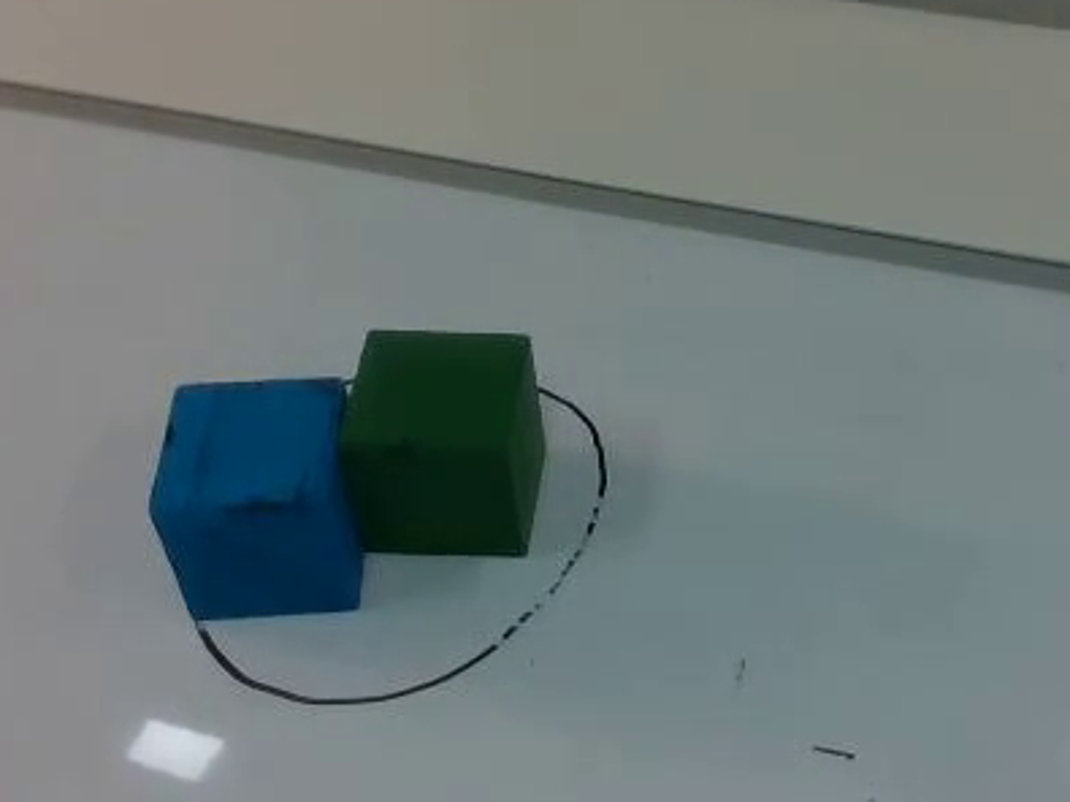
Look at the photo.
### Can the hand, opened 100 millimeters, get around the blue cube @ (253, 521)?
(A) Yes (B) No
A

